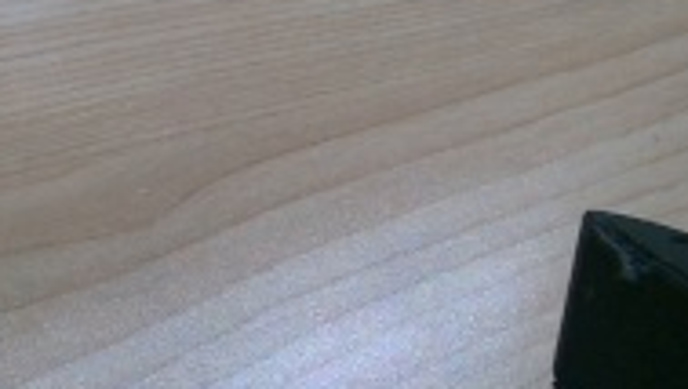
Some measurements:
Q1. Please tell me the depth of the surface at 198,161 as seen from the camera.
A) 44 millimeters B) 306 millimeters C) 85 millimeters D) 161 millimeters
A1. D

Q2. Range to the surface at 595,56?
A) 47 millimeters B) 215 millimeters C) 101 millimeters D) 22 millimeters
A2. B

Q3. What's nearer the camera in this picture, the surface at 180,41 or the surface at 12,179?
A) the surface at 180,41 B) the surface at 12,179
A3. B

